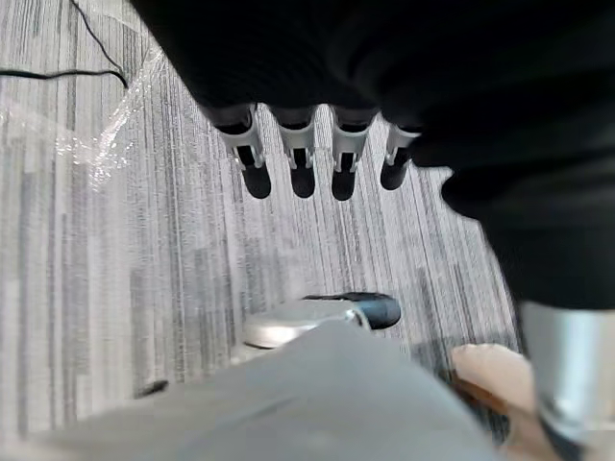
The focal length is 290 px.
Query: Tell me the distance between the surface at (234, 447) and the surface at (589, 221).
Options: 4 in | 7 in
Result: 7 in
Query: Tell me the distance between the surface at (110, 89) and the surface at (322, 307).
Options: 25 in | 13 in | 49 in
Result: 25 in
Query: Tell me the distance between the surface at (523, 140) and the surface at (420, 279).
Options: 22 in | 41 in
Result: 22 in
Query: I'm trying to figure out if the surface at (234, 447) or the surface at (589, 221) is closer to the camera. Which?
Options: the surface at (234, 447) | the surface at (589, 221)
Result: the surface at (589, 221)
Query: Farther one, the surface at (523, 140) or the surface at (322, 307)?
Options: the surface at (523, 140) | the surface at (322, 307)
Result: the surface at (322, 307)
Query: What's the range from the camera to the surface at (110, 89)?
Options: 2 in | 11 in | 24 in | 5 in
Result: 24 in
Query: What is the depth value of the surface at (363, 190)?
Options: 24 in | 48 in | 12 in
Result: 24 in
